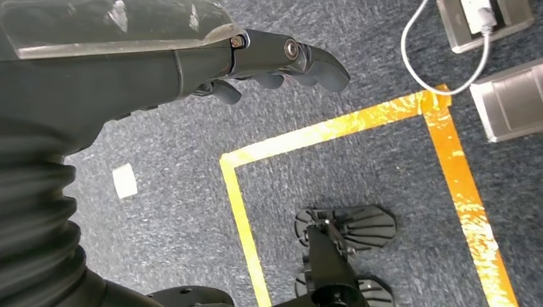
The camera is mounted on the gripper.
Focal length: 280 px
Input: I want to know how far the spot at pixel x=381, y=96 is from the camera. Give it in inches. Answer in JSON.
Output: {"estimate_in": 23}
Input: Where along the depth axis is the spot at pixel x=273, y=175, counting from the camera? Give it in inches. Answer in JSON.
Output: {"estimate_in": 28}
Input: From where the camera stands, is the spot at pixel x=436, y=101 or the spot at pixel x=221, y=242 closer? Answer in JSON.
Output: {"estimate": "spot at pixel x=436, y=101"}
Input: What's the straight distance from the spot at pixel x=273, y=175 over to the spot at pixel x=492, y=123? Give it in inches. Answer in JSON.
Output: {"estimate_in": 18}
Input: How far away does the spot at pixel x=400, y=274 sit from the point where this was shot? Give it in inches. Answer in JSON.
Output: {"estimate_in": 23}
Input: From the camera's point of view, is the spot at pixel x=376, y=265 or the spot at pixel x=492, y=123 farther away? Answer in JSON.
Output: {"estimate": "spot at pixel x=376, y=265"}
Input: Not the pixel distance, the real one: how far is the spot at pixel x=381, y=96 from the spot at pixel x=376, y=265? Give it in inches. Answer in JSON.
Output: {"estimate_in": 15}
